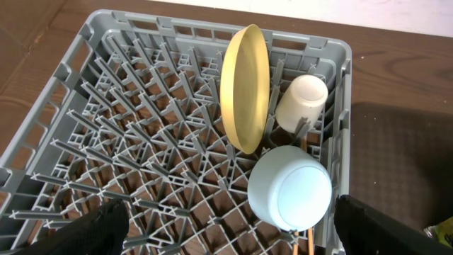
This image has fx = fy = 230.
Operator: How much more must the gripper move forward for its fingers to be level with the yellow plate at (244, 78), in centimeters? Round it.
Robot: around 30 centimeters
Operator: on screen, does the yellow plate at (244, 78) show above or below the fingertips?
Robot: above
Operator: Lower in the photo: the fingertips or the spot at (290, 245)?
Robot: the spot at (290, 245)
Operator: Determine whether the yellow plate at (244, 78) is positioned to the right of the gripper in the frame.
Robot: yes
